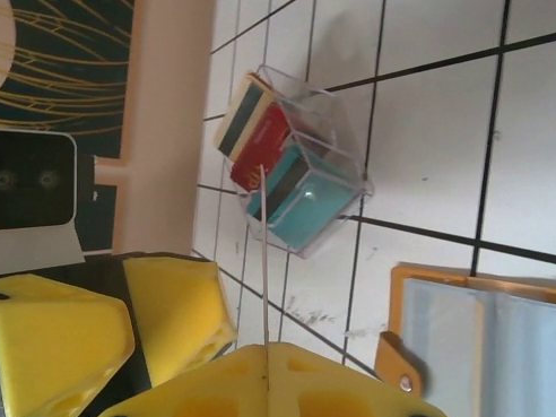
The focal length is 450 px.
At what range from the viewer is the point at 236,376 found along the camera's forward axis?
2.99 inches

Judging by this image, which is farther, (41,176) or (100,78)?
(100,78)

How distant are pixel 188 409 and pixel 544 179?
19.8 centimetres

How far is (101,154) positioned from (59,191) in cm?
53.6

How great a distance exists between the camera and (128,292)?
17.2 centimetres

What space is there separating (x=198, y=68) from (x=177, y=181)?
19.1 cm

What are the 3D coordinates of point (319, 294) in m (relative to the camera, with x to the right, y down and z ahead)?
(0.033, 0.070, 0.366)

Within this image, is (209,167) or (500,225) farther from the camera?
(209,167)

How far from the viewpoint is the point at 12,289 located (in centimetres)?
13.7

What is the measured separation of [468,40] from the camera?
0.25 m

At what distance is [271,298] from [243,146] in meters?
0.16

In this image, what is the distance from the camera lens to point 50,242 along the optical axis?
0.19 m

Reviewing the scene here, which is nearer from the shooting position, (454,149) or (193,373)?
(193,373)

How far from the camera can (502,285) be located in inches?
8.58

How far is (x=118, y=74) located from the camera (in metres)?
0.69

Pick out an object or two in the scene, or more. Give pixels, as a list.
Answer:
- clear box (332, 154)

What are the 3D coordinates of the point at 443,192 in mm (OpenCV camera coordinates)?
(94, -9, 258)

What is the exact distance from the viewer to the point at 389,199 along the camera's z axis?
0.978 ft
